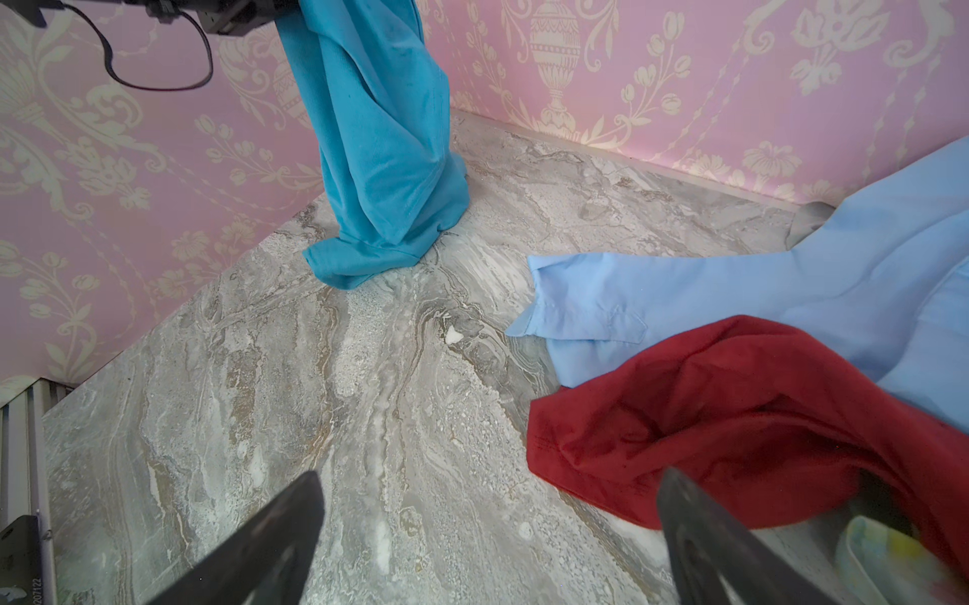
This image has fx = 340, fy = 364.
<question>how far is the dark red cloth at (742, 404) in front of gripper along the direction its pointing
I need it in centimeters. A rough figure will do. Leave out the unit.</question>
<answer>10</answer>
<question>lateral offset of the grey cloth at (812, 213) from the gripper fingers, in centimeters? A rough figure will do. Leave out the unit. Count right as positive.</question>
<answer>33</answer>
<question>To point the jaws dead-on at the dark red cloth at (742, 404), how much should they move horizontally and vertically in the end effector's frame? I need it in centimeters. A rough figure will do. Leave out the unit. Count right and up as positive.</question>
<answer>17, -7</answer>
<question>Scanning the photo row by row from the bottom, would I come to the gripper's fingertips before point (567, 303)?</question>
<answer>yes</answer>
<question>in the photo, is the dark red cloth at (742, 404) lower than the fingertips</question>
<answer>no</answer>
